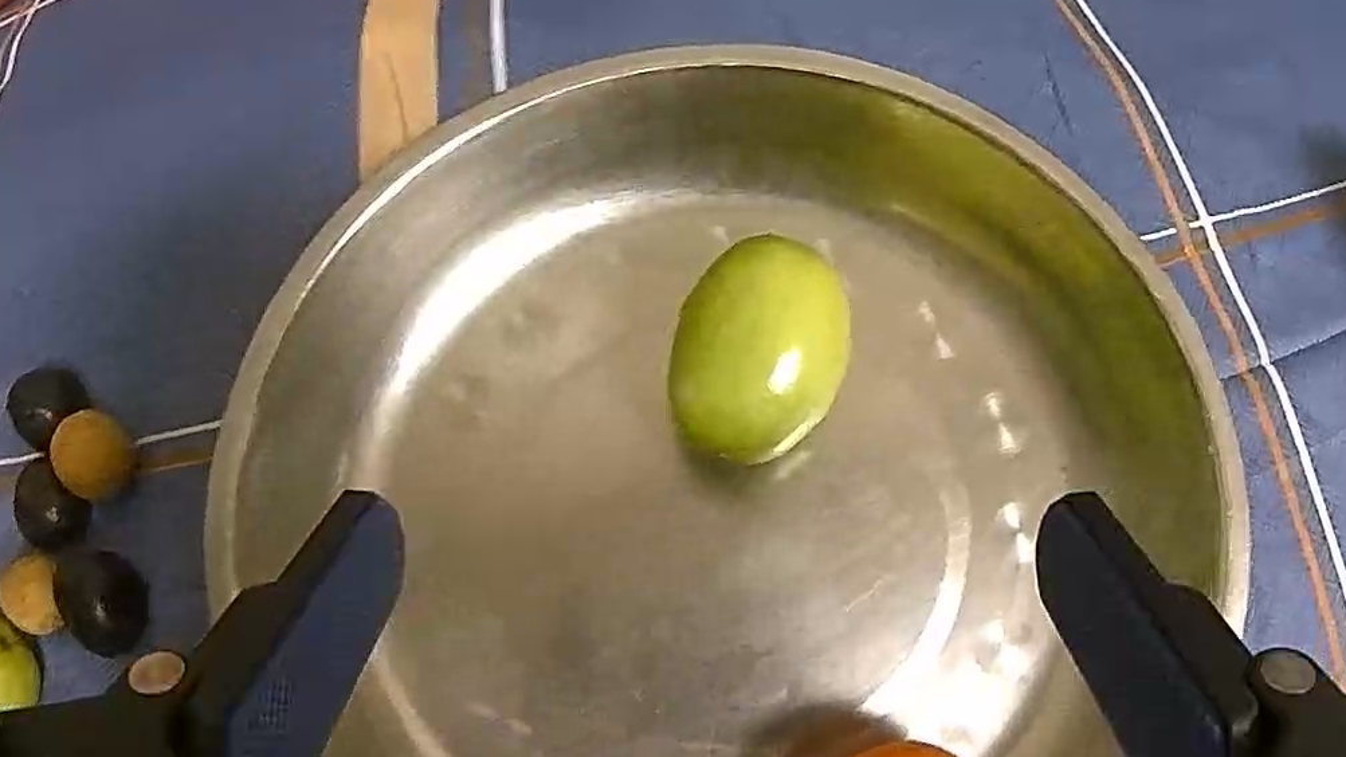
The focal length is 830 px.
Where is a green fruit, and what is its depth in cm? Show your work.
Location: (758, 365)
Edge pixels: (724, 458), (796, 241)
Size in the image = √((796 − 724)² + (458 − 241)²) = 229 px
Actual size ≈ 5.0 cm
Depth = focal length × actual size ÷ size in the image = 830 × 5.0 ÷ 229 = 18.1 cm
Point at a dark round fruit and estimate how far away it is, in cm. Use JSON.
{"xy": [102, 601], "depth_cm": 15.6}
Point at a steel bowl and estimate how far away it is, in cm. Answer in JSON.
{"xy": [632, 643], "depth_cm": 17.6}
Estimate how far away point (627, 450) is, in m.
0.20
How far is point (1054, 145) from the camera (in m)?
0.23
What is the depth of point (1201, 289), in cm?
21.3
